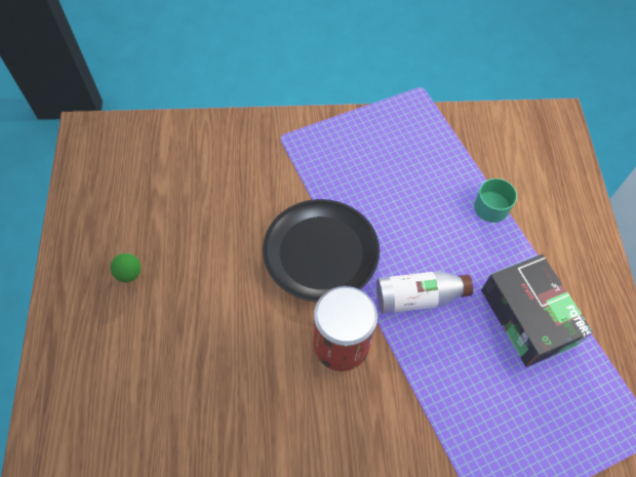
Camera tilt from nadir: 29 degrees
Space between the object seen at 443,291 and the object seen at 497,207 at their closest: 108 mm
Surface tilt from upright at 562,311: 90 degrees
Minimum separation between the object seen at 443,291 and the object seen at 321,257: 11 mm
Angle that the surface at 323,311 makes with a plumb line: 89 degrees
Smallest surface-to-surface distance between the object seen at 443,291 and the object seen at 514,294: 22 mm
